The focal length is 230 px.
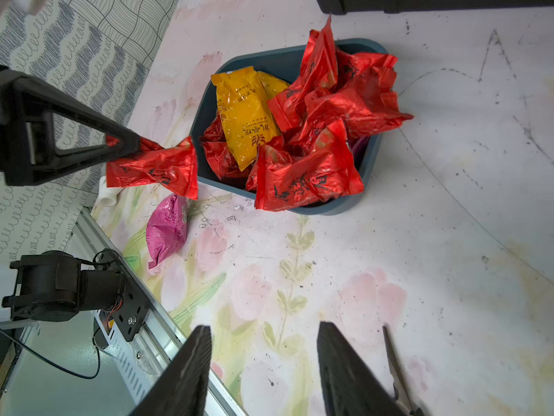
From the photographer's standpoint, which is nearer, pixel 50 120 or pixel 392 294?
pixel 50 120

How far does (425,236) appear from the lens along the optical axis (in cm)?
22.3

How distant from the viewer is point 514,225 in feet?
0.647

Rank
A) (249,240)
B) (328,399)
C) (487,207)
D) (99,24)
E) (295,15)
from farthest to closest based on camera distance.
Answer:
1. (99,24)
2. (295,15)
3. (249,240)
4. (487,207)
5. (328,399)

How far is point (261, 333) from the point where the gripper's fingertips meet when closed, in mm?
204

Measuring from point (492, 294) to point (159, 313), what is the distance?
0.409 metres

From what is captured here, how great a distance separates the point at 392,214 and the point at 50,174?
0.296 metres

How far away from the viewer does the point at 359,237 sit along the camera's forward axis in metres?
0.250

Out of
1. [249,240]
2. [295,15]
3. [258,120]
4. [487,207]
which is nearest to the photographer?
[487,207]

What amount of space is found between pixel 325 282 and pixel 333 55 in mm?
202

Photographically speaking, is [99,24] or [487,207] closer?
[487,207]

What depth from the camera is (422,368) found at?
204 millimetres

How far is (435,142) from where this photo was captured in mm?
235

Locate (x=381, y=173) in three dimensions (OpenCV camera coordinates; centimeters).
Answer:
(10.9, -3.4, 25.3)

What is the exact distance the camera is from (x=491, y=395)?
0.183m

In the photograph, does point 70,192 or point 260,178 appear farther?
point 70,192

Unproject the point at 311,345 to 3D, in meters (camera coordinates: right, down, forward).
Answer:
(0.035, 0.134, 0.250)

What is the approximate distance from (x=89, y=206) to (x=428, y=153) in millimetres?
761

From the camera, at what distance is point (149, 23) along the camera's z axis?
0.584 meters

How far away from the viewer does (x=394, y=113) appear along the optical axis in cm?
17.9

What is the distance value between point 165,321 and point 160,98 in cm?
44.1

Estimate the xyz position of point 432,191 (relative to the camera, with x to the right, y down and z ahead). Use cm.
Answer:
(14.4, -1.4, 22.8)

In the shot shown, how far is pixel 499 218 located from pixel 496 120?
8.2 cm

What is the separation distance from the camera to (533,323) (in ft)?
0.596

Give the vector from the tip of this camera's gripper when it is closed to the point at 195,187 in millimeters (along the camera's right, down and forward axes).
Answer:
(-70, -67, 115)

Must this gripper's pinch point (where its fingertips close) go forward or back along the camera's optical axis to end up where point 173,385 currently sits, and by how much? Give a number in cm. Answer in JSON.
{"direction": "back", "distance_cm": 3.2}

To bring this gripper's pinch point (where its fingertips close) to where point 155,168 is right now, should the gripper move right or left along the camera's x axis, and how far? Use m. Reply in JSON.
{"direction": "left", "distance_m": 0.102}
